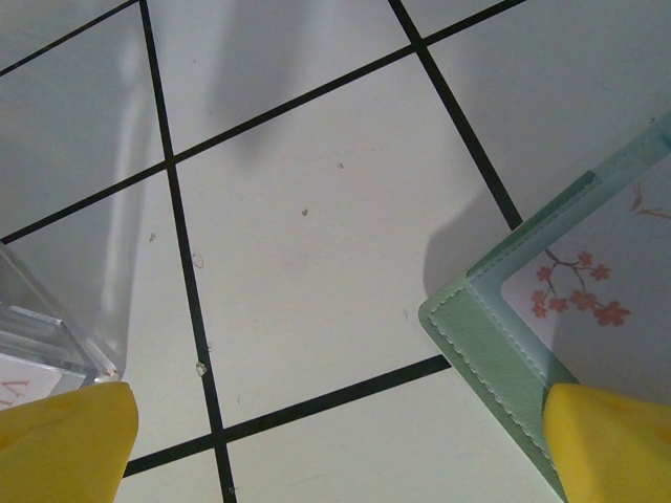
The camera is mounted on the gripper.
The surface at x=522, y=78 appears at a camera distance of 13 cm.
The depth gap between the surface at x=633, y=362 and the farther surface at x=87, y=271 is 6 cm.
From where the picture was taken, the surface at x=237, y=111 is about 16 cm away.
